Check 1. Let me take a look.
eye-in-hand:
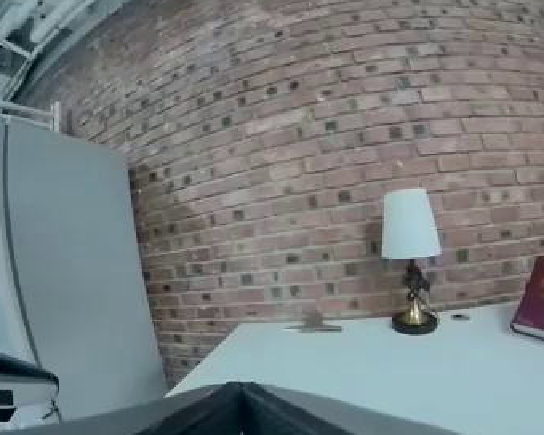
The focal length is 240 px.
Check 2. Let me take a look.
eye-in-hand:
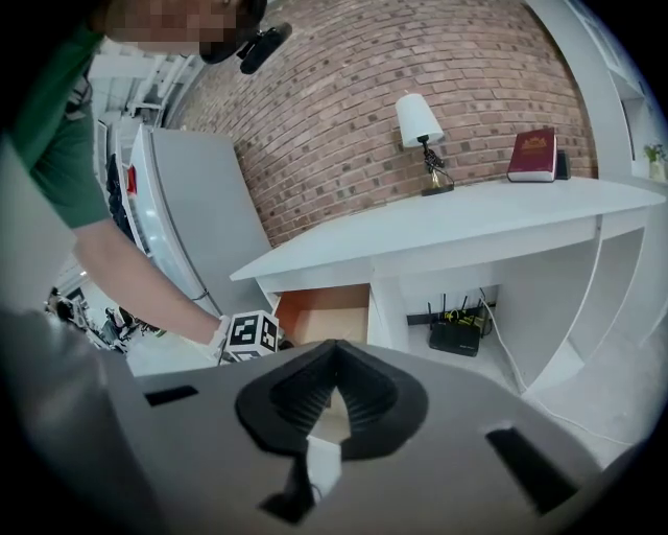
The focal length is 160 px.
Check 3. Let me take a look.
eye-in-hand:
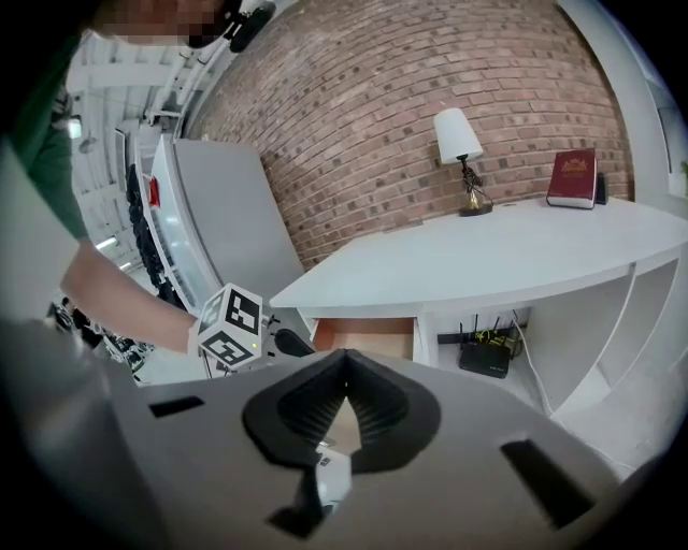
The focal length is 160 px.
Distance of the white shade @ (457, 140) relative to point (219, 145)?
104.3 centimetres
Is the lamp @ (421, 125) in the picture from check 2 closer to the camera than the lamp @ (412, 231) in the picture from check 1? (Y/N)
Y
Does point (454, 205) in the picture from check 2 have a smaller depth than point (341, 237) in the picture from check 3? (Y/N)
Y
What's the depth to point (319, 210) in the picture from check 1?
79.6 centimetres
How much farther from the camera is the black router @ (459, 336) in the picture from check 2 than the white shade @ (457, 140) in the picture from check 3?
27.5 centimetres
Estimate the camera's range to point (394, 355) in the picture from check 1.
47.7 centimetres
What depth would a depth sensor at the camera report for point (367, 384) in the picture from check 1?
39.1 centimetres
